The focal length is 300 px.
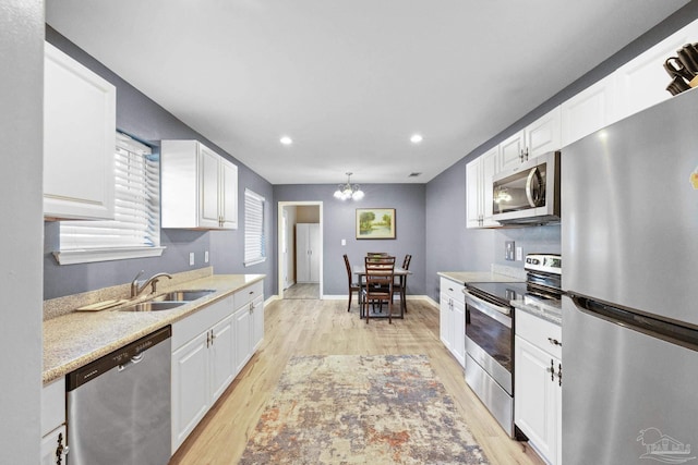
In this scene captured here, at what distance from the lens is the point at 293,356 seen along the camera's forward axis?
10.9 ft

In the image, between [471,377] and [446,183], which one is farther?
[446,183]

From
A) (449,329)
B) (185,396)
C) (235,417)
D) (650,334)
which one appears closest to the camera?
(650,334)

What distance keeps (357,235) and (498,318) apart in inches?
171

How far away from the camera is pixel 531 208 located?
79.4 inches

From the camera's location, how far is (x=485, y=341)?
2.35 m

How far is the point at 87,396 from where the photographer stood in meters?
1.13

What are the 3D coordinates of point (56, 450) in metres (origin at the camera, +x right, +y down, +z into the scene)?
(-0.98, 0.73, 1.02)

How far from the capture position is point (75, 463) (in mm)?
1083

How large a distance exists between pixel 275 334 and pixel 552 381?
327 centimetres

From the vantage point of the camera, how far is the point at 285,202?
636 centimetres

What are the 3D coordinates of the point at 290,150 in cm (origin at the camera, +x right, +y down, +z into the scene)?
(-75, -105, 390)

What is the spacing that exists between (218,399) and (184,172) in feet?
6.10

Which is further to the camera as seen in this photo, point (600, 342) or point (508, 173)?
point (508, 173)

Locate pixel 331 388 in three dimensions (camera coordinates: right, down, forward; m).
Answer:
(-0.16, 1.35, 2.64)

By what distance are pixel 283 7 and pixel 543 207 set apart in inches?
72.4

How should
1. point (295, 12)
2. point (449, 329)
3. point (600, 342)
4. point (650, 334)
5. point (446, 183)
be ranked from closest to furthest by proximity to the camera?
point (650, 334), point (600, 342), point (295, 12), point (449, 329), point (446, 183)

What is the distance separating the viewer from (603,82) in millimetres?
1589

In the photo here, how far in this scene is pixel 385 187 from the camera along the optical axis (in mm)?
6328

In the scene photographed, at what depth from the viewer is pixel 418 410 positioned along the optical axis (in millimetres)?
2312

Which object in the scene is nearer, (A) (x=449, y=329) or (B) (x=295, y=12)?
(B) (x=295, y=12)

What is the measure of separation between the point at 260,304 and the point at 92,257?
1.70 meters

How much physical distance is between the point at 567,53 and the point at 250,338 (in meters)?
3.36
